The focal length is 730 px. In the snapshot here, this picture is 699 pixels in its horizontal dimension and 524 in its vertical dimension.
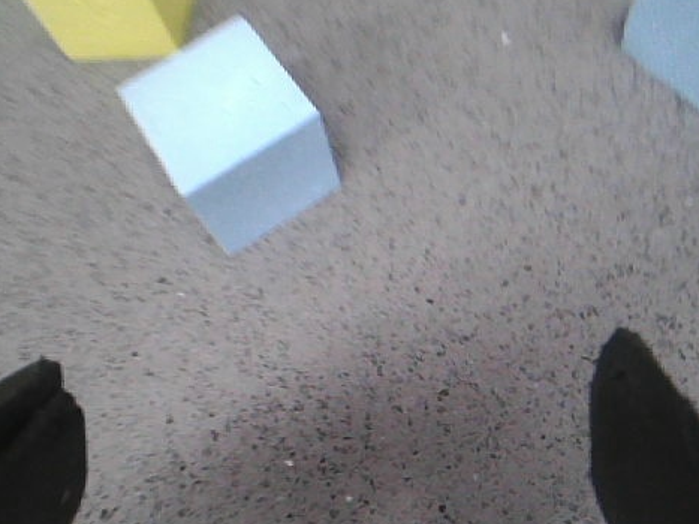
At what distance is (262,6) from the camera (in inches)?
14.50

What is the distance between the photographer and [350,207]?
318mm

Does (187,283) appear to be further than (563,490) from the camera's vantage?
Yes

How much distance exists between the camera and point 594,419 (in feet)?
0.334

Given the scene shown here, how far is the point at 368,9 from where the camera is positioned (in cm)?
35.7

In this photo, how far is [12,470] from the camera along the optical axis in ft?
0.260

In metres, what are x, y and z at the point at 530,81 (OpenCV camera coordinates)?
(0.081, -0.081, 0.328)

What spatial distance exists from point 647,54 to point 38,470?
30.2 centimetres

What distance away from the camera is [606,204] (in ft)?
0.985

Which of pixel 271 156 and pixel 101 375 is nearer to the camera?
pixel 271 156

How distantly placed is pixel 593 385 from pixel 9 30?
0.380 m

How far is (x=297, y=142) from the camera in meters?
0.277

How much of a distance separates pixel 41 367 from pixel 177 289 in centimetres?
22.9

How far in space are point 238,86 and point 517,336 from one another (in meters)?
0.144

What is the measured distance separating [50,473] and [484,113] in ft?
0.892

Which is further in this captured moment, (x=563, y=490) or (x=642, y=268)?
(x=642, y=268)

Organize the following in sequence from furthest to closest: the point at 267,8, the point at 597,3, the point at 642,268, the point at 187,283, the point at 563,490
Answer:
the point at 267,8 → the point at 597,3 → the point at 187,283 → the point at 642,268 → the point at 563,490

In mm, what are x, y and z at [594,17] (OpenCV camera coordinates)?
(112, -112, 336)

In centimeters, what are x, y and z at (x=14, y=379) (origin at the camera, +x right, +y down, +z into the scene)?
(-3.9, 1.4, 8.6)

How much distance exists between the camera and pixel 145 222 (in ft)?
1.082

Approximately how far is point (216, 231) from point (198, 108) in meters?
0.049

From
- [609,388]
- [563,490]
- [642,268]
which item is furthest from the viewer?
[642,268]

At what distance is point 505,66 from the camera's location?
0.333 meters
